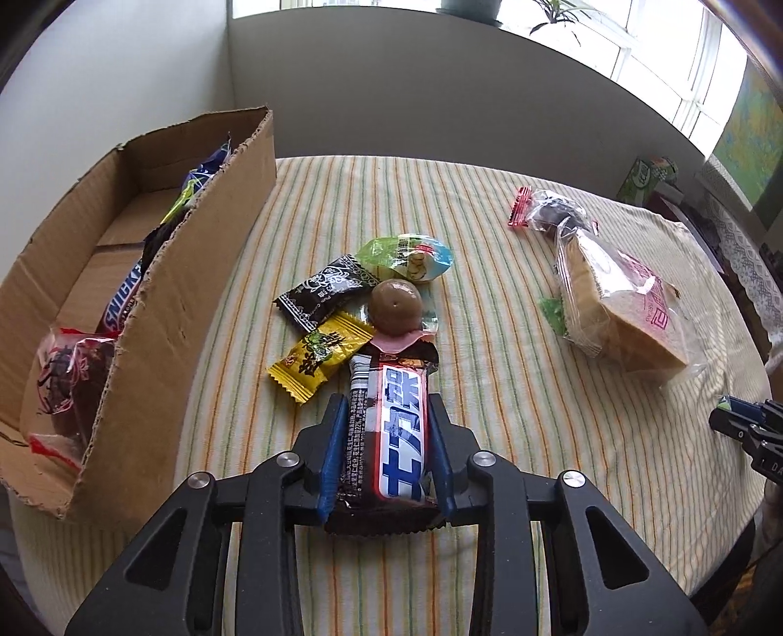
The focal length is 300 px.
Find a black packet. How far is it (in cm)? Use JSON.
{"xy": [325, 289], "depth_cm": 14.3}
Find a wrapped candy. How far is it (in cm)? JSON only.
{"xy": [553, 215], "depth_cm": 18.9}
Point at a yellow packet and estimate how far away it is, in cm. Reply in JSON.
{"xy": [321, 354], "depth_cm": 12.7}
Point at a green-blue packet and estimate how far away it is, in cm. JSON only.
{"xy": [405, 257], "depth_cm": 14.8}
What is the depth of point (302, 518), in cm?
6.3
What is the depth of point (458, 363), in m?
0.139
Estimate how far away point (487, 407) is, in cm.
12.7
